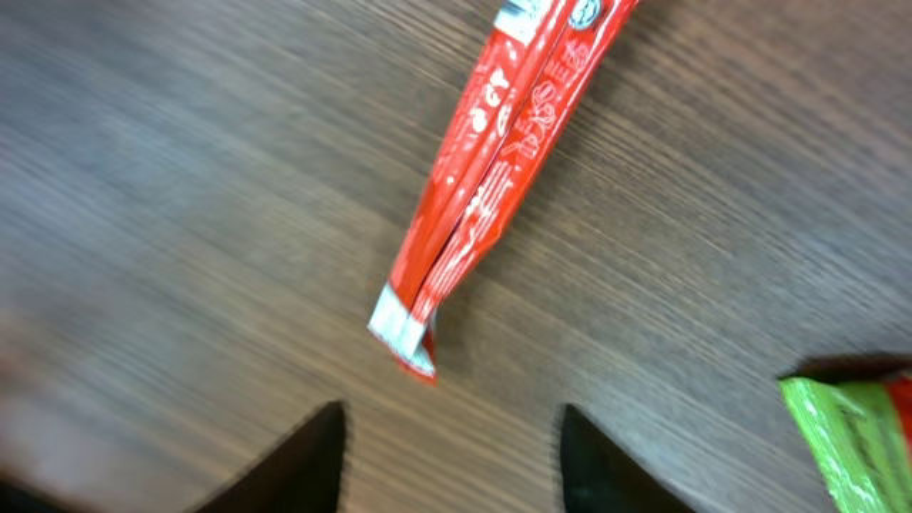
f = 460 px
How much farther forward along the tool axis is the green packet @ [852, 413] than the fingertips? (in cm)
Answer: 3.7 centimetres
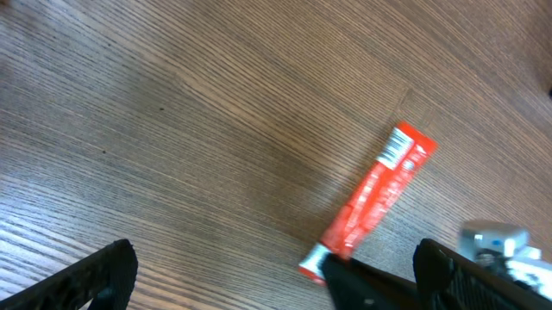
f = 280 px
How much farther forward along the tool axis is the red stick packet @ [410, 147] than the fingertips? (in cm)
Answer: 15.1 centimetres
